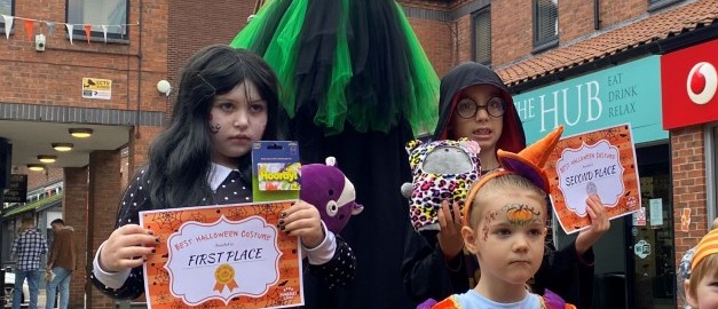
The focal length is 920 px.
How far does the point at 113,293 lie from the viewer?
7.38 ft

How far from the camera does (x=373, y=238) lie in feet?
8.62

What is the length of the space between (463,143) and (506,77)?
12549mm

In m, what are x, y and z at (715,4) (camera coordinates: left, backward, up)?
(-4.33, -10.75, 1.84)

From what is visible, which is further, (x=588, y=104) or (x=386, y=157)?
(x=588, y=104)

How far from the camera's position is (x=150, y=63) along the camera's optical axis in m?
14.8

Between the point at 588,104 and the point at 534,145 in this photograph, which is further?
the point at 588,104

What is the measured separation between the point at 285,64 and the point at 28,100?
12189 mm

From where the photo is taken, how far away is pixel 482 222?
2.07 m

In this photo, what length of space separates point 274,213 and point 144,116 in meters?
13.0

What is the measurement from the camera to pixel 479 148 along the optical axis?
243cm

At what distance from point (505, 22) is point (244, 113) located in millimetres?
14919

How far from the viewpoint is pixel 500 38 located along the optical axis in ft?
55.2

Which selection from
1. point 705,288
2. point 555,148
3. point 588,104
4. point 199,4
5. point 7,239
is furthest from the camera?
point 7,239

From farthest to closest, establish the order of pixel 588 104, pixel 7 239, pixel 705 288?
pixel 7 239 > pixel 588 104 > pixel 705 288

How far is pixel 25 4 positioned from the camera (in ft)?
45.8

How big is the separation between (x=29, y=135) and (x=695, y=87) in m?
11.2

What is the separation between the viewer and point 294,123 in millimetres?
2634

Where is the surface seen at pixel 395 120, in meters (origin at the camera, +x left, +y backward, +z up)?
(-0.11, -2.67, 0.10)

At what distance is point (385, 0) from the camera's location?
274cm

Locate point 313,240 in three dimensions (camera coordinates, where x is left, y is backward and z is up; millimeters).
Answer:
(103, -2145, -200)

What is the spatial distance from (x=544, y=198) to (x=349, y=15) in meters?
0.84

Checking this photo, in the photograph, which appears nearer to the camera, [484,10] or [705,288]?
[705,288]
